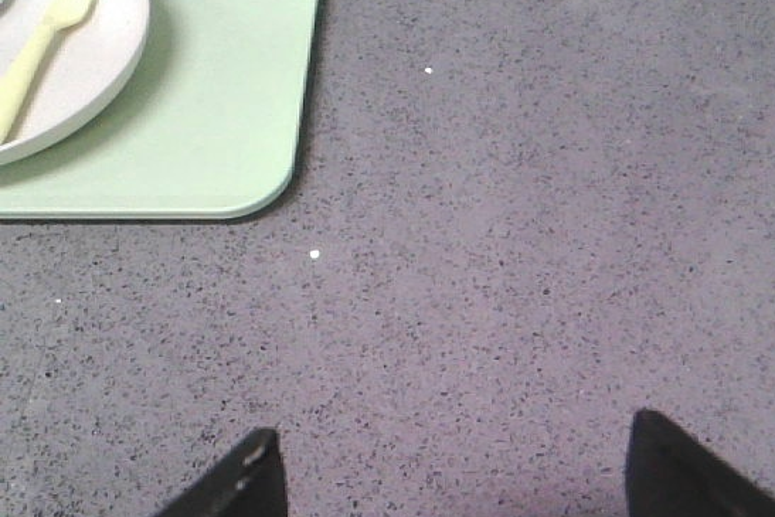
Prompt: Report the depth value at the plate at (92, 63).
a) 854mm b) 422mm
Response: b) 422mm

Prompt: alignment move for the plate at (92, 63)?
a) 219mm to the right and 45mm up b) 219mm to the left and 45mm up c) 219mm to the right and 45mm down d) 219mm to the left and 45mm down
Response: b) 219mm to the left and 45mm up

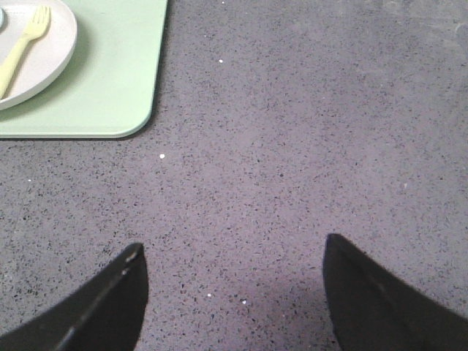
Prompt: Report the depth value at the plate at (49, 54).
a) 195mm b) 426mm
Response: b) 426mm

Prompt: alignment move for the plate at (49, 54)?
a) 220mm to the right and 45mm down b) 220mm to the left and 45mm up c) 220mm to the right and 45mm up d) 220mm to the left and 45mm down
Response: b) 220mm to the left and 45mm up

